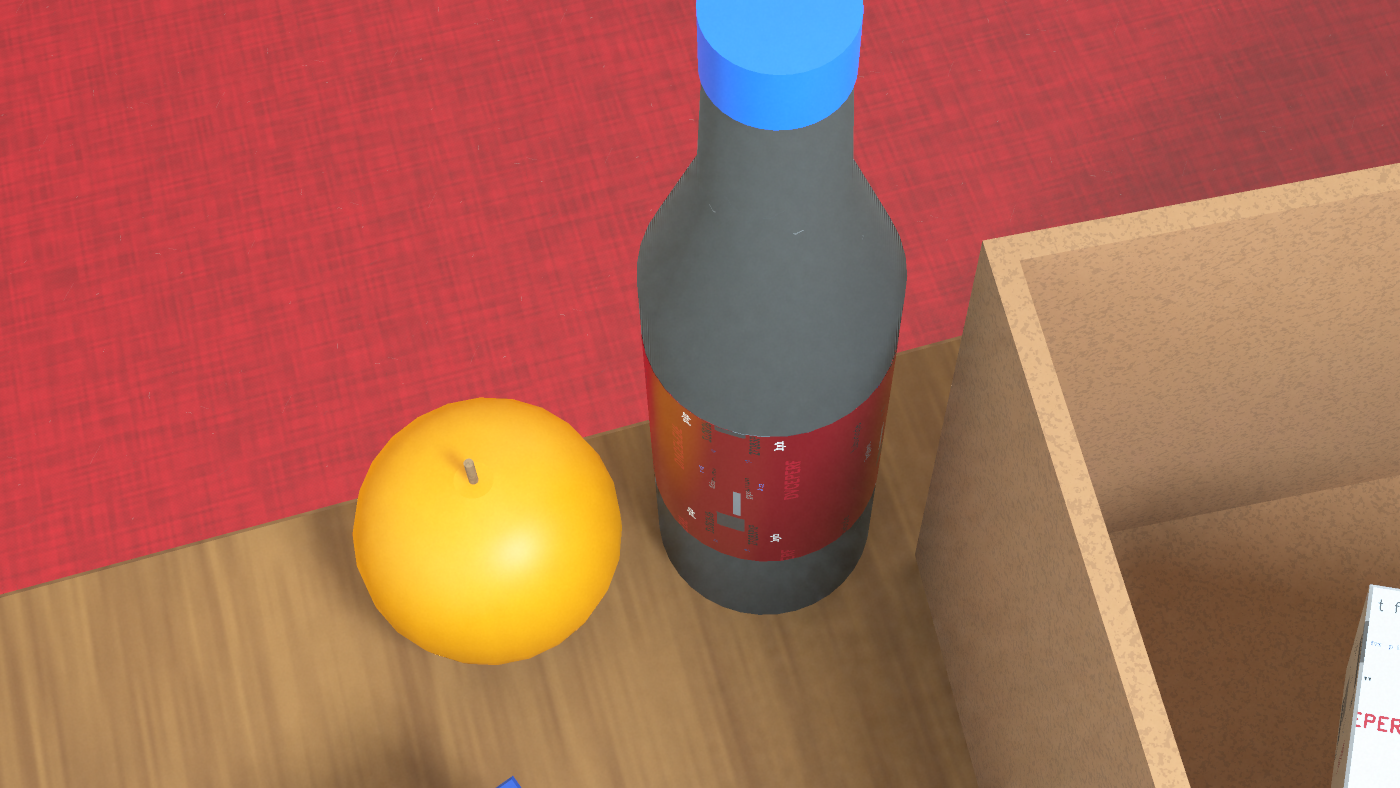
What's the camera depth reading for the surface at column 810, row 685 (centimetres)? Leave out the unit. 53.2
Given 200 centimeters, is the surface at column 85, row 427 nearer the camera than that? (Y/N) Y.
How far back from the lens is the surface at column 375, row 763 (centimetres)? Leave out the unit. 52.4
